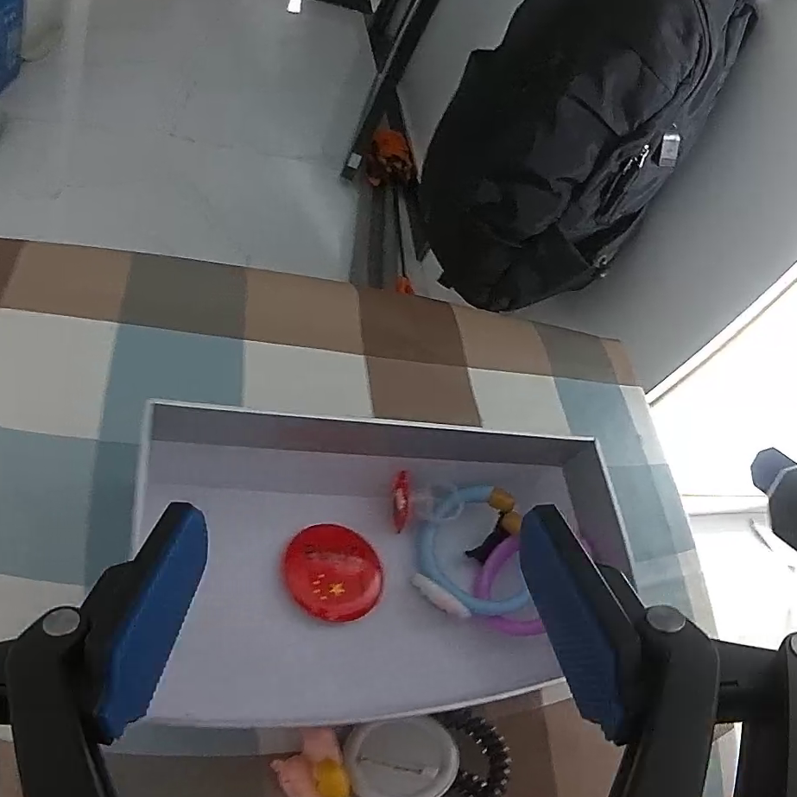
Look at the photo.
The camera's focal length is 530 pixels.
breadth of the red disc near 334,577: 42 mm.
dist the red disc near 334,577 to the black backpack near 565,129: 397 mm.
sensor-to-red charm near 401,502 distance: 212 mm.
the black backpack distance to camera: 395 mm.
